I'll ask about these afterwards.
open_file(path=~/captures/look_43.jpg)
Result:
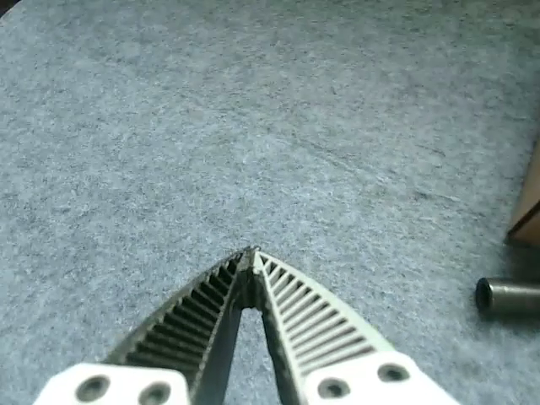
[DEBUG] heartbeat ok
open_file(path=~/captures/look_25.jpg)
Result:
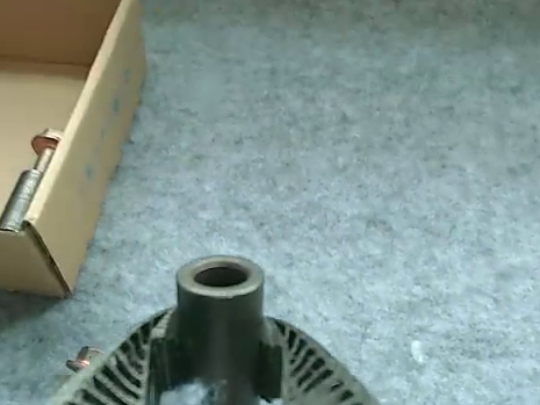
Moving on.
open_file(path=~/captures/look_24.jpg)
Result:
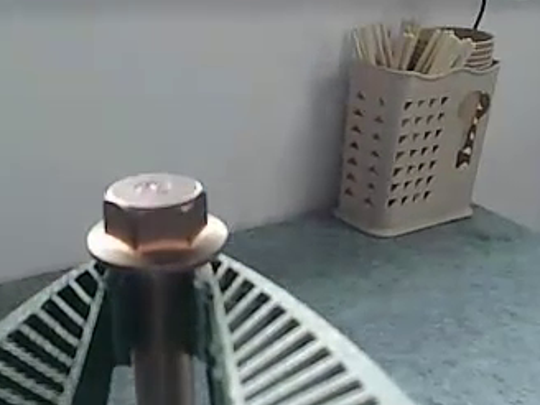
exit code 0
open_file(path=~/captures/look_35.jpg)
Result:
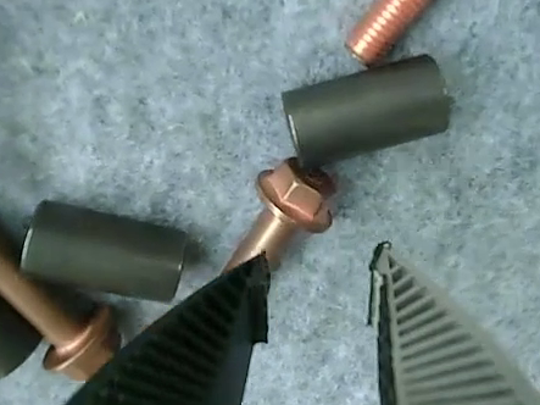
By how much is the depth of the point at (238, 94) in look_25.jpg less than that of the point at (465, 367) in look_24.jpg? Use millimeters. 224 mm
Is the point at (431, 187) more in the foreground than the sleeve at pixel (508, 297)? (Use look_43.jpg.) no
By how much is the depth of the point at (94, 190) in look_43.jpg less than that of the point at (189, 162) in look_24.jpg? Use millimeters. 374 mm
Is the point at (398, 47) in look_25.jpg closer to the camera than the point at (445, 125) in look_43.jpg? no
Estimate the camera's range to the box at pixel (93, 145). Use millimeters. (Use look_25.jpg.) approx. 232 mm
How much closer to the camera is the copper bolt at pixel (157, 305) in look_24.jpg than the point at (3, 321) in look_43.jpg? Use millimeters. 88 mm
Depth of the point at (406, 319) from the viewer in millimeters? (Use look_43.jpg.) approx. 189 mm
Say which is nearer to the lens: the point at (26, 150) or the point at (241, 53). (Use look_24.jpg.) the point at (26, 150)
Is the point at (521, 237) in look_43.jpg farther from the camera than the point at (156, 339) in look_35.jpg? yes
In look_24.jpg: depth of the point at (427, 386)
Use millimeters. approx. 502 mm
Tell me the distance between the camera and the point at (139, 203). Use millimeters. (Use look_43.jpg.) approx. 241 mm
